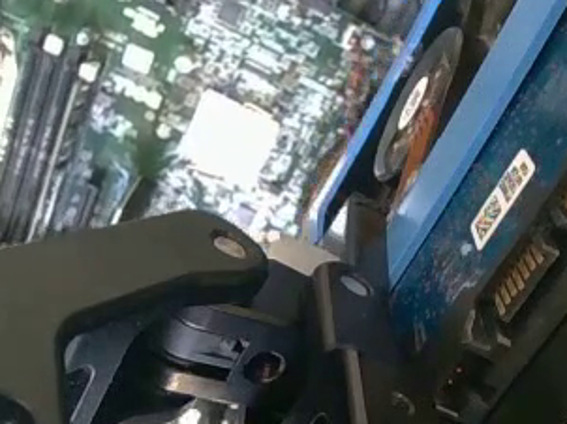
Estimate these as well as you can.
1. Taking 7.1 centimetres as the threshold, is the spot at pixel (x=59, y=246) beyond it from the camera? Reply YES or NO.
YES
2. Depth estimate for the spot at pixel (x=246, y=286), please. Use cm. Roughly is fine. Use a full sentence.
Measured from the camera, the spot at pixel (x=246, y=286) is 11 centimetres away.
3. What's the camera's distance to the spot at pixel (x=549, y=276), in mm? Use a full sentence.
From the lens, the spot at pixel (x=549, y=276) is about 100 millimetres away.
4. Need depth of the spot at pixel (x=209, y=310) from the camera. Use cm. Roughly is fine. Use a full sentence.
From the lens, the spot at pixel (x=209, y=310) is about 11 centimetres away.
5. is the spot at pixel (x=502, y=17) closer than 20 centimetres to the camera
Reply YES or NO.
YES
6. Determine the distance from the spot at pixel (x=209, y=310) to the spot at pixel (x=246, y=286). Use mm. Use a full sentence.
The distance separating the spot at pixel (x=209, y=310) and the spot at pixel (x=246, y=286) is roughly 7 millimetres.
